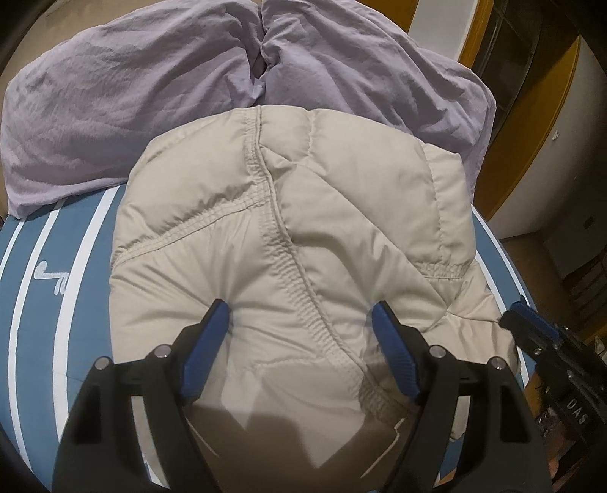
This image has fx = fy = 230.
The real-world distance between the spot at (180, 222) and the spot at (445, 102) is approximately 53 centimetres.
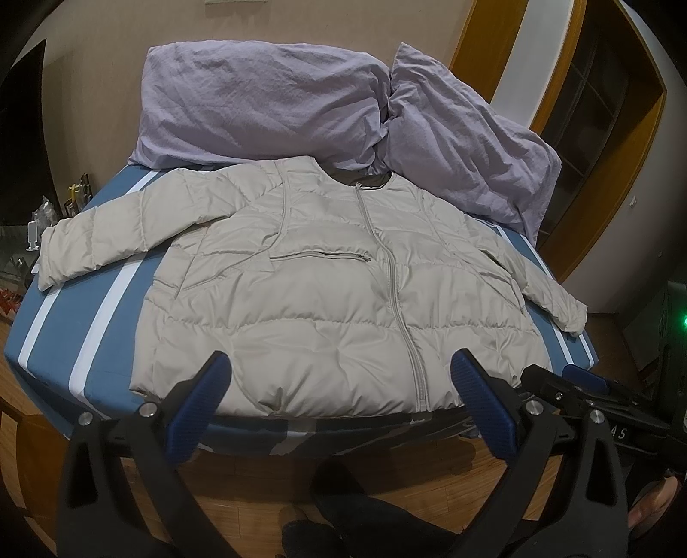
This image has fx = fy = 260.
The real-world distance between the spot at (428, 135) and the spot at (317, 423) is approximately 62 centimetres.
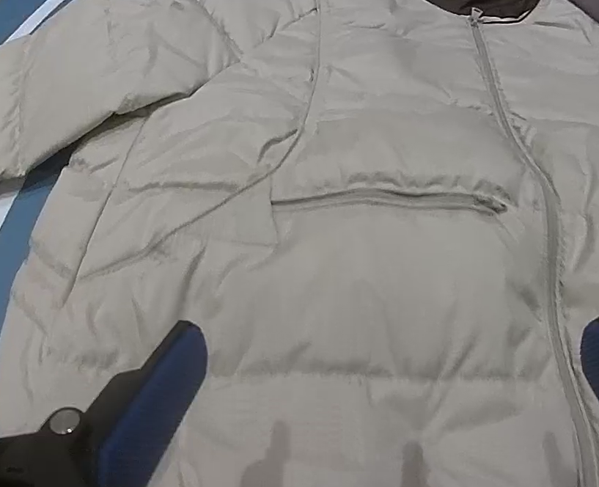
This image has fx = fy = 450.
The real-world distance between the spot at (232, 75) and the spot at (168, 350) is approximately 25 centimetres.
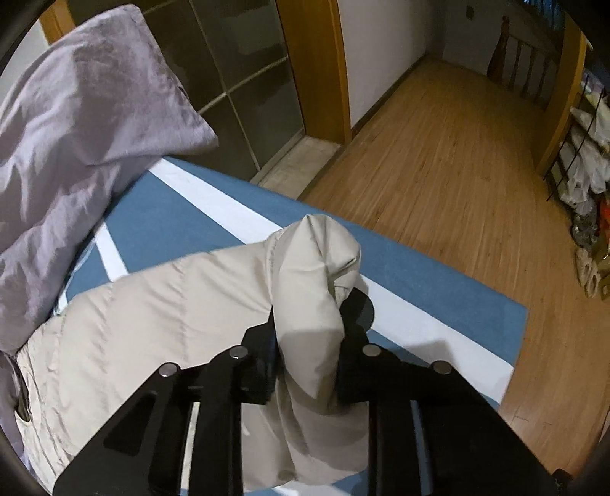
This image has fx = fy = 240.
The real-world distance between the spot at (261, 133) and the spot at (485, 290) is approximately 125 centimetres.
